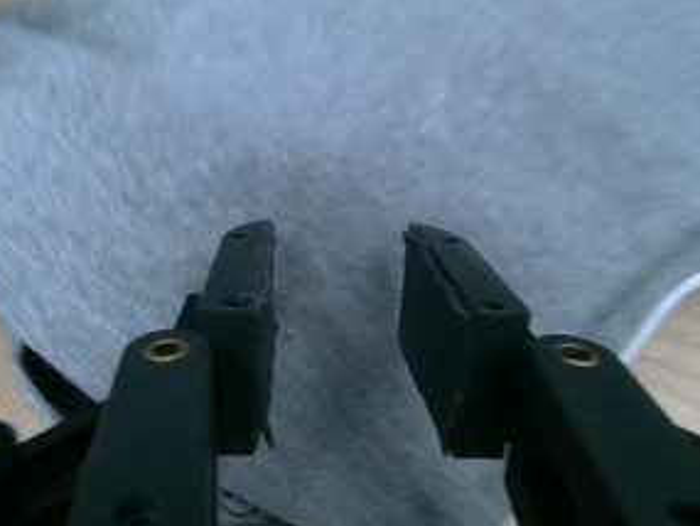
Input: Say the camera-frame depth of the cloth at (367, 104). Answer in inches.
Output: 6.8 in
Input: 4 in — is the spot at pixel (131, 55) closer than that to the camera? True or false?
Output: False
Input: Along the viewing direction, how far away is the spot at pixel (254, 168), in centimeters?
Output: 15.8 cm
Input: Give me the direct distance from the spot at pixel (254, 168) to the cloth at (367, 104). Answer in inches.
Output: 1.7 in
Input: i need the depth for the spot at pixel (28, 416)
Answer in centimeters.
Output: 11.6 cm
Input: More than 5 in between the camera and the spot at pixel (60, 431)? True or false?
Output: False
